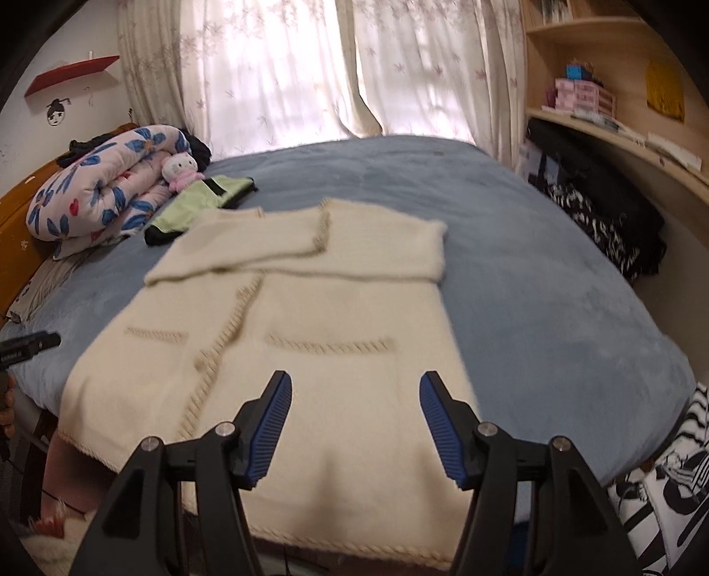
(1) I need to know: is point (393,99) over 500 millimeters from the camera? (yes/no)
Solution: Yes.
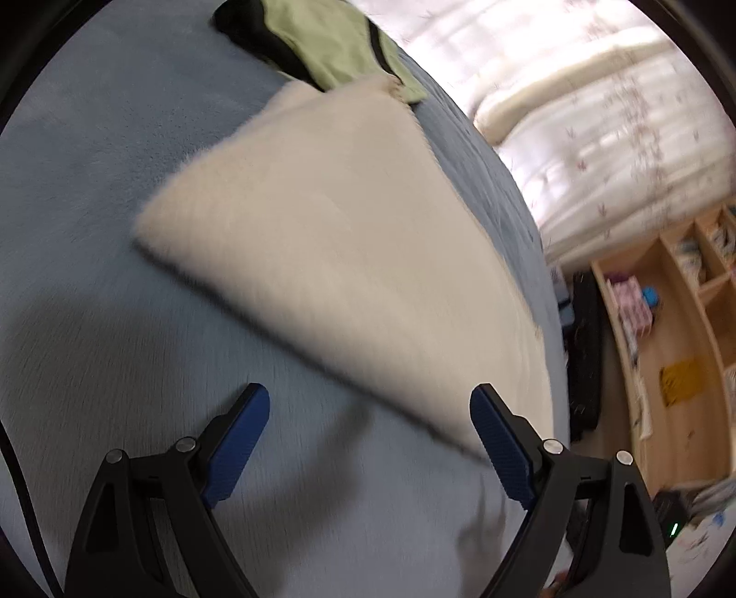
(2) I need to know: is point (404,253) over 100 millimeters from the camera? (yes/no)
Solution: Yes.
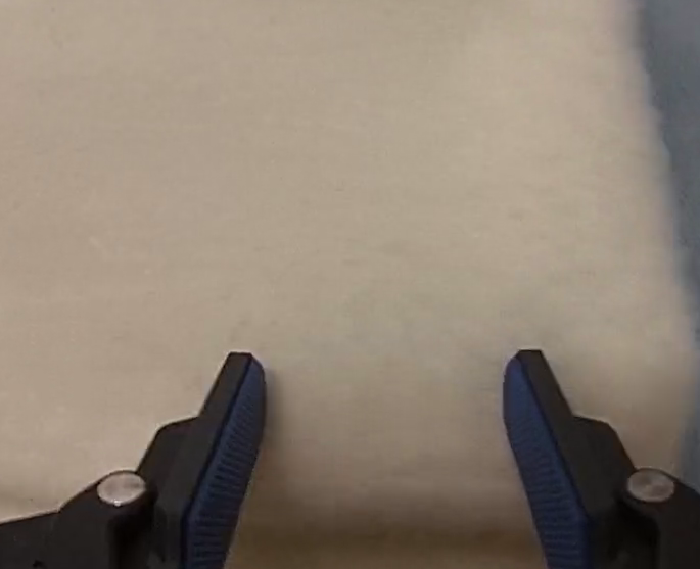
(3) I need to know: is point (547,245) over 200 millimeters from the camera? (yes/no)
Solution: No.
